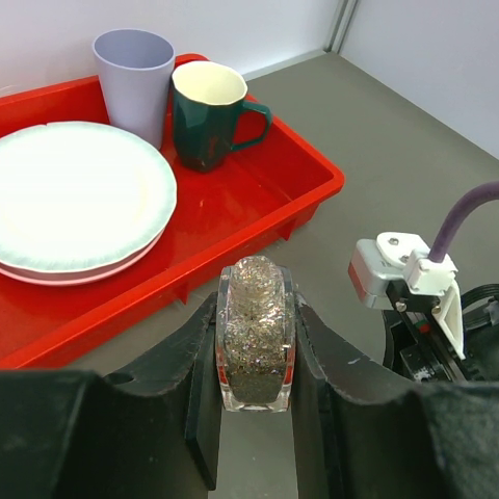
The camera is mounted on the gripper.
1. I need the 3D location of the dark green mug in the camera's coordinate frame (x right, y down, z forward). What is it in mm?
(-50, -185, 471)
